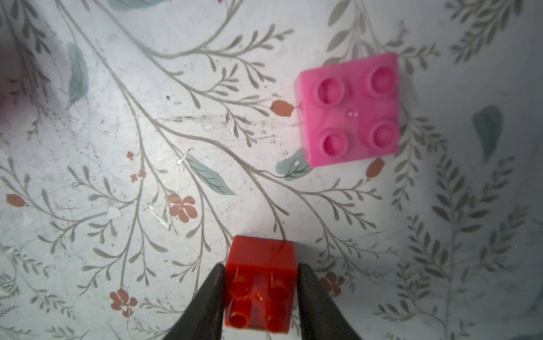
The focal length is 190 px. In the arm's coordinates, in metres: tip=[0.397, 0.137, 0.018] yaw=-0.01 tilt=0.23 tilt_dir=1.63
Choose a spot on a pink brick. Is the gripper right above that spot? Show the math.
Pink brick: pixel (346, 95)
Spot straight below the gripper: (264, 275)
Offset right in the image ≈ 0.027 m
Offset up in the image ≈ 0.079 m
Image right, in the arm's axes = (cos(yaw), sin(yaw)) = (cos(-0.01), sin(-0.01)) = (1.000, -0.010)
Image up, in the arm's axes = (-sin(yaw), cos(yaw)) = (0.010, 1.000)
Move = offset right × image right + offset up × image up = 0.027 × (1.000, -0.010) + 0.079 × (0.010, 1.000) = (0.028, 0.079) m
Target = tip + move = (0.397, 0.137) + (0.028, 0.079) = (0.425, 0.216) m
Length of the move = √(0.028² + 0.079²) = 0.084 m
Lined up (within 0.02 m)? 0.084 ≥ 0.02, so no
